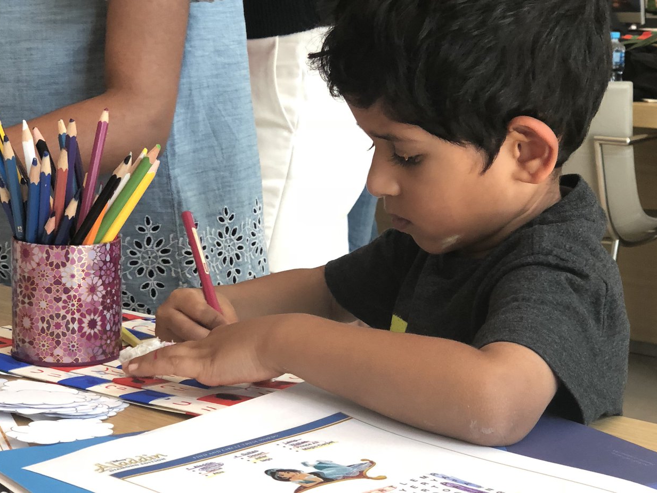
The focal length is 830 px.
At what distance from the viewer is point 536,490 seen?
1.59 ft

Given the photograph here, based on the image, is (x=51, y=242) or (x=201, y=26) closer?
(x=51, y=242)

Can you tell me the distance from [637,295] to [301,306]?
253cm

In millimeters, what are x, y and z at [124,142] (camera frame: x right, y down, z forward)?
(-225, -114, 911)

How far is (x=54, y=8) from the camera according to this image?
941 mm

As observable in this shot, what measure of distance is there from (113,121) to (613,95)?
1944 millimetres

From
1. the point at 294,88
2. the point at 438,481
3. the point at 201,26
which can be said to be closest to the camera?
the point at 438,481

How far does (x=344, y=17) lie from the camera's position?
2.44 ft

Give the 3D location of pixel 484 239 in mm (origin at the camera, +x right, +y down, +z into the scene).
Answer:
(144, -7, 778)

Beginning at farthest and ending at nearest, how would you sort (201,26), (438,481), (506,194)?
(201,26) → (506,194) → (438,481)

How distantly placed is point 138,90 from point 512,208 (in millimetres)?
424

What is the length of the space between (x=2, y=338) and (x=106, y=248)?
169mm

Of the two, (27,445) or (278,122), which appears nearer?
(27,445)

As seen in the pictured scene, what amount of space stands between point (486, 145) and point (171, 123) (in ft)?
1.37

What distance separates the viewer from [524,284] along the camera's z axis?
0.63 metres

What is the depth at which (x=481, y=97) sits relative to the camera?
0.69 m

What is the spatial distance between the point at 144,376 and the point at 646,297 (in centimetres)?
282

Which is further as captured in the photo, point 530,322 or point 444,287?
point 444,287

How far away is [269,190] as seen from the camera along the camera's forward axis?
4.80ft

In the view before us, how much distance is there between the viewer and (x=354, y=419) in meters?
0.59

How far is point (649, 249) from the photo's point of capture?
10.3 feet

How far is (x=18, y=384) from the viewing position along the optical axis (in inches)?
24.7

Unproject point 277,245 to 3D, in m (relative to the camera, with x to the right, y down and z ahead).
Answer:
(-0.09, 0.00, 1.47)
